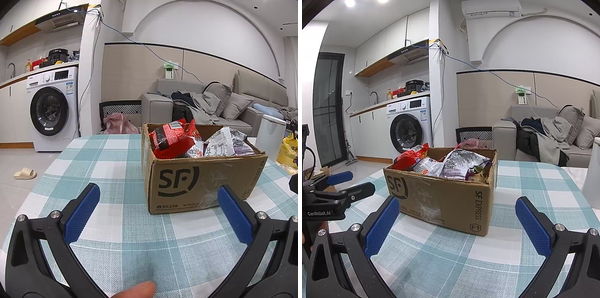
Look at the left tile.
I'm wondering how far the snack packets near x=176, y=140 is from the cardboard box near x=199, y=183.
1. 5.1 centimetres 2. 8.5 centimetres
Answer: 2. 8.5 centimetres
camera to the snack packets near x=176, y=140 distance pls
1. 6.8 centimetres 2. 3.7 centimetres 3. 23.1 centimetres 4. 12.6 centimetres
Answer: 3. 23.1 centimetres
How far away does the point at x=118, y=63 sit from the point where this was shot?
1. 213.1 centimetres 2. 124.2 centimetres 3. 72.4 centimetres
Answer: 1. 213.1 centimetres
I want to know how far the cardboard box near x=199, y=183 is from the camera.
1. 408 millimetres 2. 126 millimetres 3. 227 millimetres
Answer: 3. 227 millimetres
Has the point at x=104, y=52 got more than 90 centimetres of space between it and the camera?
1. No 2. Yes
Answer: 2. Yes
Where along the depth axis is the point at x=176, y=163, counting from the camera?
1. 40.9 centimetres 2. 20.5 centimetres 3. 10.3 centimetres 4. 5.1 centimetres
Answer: 2. 20.5 centimetres
